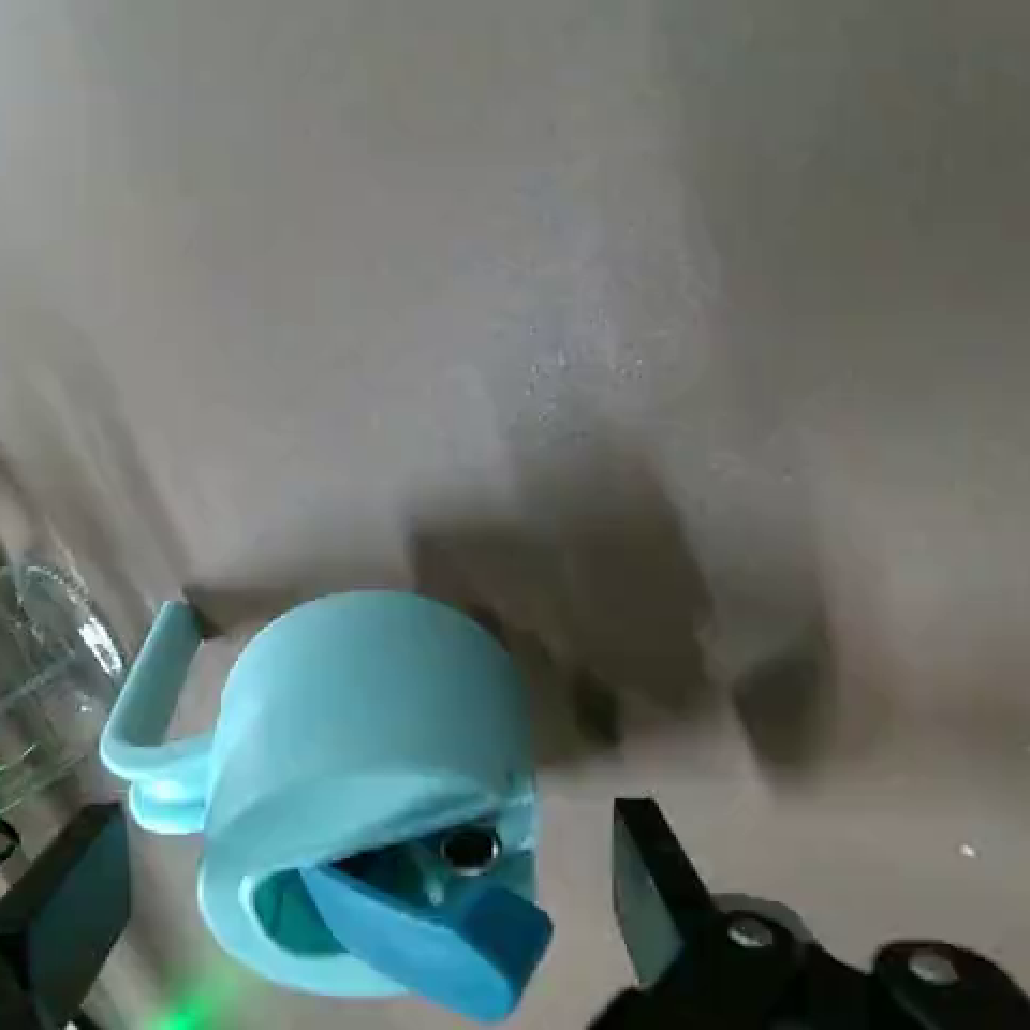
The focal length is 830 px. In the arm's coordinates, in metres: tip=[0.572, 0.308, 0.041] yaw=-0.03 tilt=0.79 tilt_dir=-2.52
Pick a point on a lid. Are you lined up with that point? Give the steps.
Lid: at (368, 805)
Spot straight below the gripper: (375, 809)
Gap right in the picture ≈ 0.010 m
Gap up in the picture ≈ 0.021 m
Picture right, in the arm's axes = (cos(yaw), sin(yaw)) = (cos(-0.03), sin(-0.03)) = (1.000, -0.030)
Picture up, in the arm's axes = (-sin(yaw), cos(yaw)) = (0.030, 1.000)
Move = gap right × picture right + gap up × picture up = 0.010 × (1.000, -0.030) + 0.021 × (0.030, 1.000) = (0.011, 0.021) m
Goal = tip + move = (0.572, 0.308) + (0.011, 0.021) = (0.583, 0.329) m
Length of the move = √(0.011² + 0.021²) = 0.024 m
Lined up (within 0.02 m)? 0.024 ≥ 0.02, so no
